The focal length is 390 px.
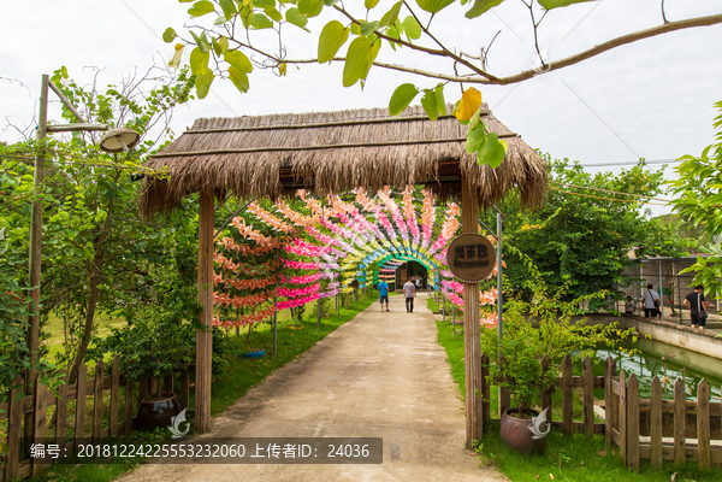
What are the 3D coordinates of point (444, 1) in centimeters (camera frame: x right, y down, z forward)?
(19, -53, 87)

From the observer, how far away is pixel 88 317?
12.8ft

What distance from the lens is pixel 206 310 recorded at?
4109mm

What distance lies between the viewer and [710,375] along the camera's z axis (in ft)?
26.5

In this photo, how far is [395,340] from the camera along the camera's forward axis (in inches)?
369

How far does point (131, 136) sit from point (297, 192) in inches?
75.1

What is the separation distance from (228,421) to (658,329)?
11271mm

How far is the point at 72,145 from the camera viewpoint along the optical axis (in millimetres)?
3520

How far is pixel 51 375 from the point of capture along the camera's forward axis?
3.27 m

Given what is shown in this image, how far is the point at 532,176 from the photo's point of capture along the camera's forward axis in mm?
3498

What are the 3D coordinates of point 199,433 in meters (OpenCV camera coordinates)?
(-1.66, 1.97, 4.03)

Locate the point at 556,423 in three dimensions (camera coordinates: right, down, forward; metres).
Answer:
(1.91, 1.78, 3.84)

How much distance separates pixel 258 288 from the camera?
675 cm

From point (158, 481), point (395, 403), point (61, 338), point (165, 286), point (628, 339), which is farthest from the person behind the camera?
point (628, 339)

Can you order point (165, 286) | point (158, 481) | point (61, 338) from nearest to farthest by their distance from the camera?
point (158, 481)
point (165, 286)
point (61, 338)

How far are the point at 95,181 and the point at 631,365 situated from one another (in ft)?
34.0

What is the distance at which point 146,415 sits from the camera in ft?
12.9

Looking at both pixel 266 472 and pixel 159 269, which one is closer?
pixel 266 472

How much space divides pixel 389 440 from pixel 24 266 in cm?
361

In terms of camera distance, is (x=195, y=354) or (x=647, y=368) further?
(x=647, y=368)

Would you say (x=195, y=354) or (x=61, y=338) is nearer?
(x=195, y=354)

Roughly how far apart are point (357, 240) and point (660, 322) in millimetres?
8395

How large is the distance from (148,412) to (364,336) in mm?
6411
